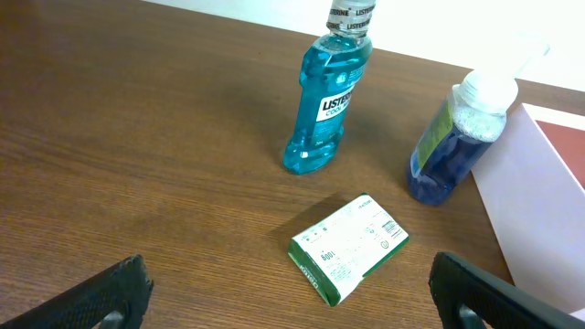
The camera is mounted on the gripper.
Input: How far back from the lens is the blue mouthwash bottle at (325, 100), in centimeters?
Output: About 25.2 cm
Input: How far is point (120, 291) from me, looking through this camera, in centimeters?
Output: About 8.0 cm
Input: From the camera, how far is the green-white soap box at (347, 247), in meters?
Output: About 0.230 m
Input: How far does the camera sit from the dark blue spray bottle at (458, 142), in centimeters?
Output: About 25.8 cm
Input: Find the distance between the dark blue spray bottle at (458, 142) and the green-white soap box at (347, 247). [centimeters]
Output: About 13.5 cm
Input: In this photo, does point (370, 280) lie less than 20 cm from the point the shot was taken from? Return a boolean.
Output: False
